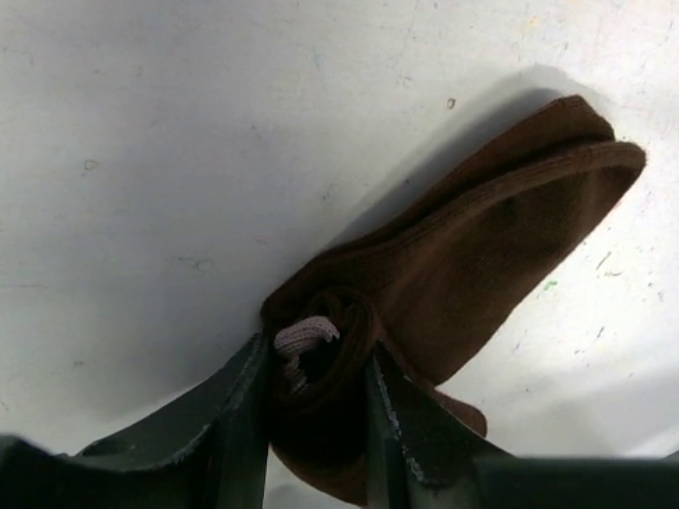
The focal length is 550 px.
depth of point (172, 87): 4.2 in
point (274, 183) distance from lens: 5.0 in
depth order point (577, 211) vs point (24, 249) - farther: point (577, 211)
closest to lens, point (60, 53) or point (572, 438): point (60, 53)
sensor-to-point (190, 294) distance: 5.2 in
